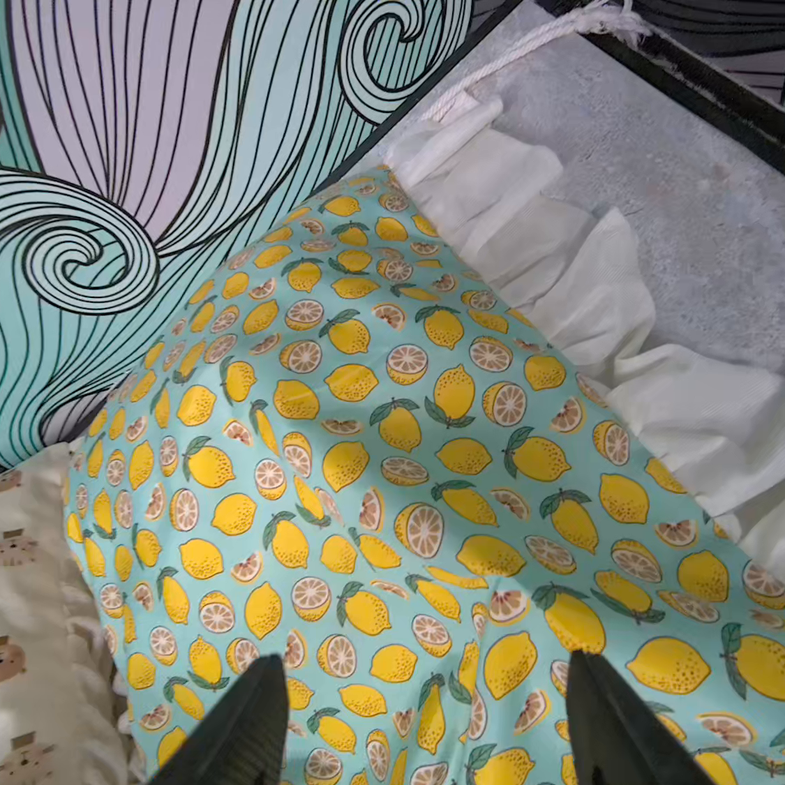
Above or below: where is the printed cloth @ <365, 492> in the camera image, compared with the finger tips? above
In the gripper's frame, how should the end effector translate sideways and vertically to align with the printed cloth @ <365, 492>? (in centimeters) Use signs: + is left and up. (+2.0, -3.5)
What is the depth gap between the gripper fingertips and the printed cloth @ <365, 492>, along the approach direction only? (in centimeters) 11.1
